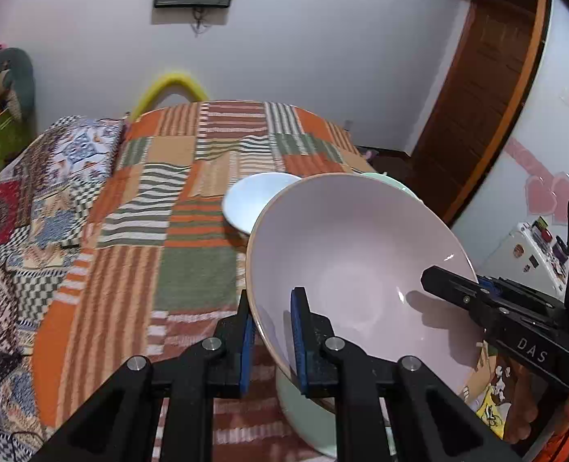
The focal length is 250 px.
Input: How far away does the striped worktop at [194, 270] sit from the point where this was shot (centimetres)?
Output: 31.4
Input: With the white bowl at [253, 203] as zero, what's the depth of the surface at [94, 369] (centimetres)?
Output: -20.9
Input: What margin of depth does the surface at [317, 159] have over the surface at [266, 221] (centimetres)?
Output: 44.7
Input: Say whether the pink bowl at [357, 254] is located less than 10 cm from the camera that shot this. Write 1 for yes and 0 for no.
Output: 0
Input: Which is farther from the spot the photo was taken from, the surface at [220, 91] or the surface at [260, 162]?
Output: surface at [220, 91]
